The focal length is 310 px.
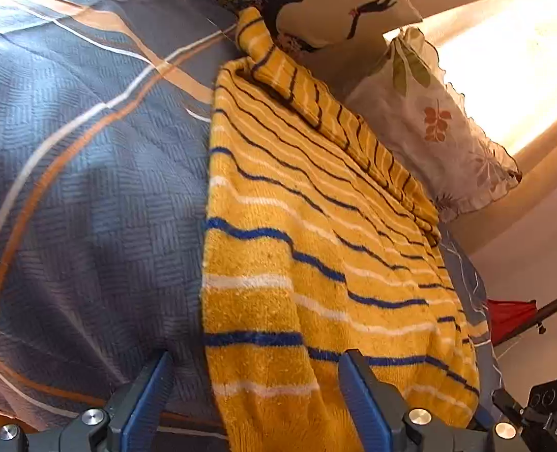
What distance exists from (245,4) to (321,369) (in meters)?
0.50

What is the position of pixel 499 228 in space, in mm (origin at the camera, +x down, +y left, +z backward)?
(-19, -660, -767)

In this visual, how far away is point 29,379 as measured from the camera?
7.9 cm

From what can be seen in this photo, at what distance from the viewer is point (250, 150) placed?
178 mm

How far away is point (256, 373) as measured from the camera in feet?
0.34

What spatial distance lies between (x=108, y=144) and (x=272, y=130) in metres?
0.15

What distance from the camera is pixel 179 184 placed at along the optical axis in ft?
0.39

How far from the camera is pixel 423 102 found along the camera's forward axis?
0.53 meters

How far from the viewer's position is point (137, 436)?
6.2cm

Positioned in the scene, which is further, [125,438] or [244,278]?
[244,278]

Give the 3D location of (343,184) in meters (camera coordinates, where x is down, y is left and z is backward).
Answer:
(-0.035, -0.053, -0.254)

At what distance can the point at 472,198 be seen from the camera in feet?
2.23

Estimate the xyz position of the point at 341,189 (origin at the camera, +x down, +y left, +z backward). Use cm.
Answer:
(-3.0, -5.1, -24.8)

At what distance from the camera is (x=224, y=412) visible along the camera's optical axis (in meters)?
0.10

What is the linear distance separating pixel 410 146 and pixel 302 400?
0.60 metres

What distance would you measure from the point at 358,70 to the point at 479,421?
1.964 feet

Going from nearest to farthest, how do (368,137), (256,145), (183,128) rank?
1. (183,128)
2. (256,145)
3. (368,137)

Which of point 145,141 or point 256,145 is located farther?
point 256,145

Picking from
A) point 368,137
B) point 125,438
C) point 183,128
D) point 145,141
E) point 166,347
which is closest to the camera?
point 125,438

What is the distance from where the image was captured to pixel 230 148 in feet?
0.51

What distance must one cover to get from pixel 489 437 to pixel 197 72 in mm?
261

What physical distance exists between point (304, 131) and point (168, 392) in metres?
0.25

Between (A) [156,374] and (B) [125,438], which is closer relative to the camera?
(B) [125,438]
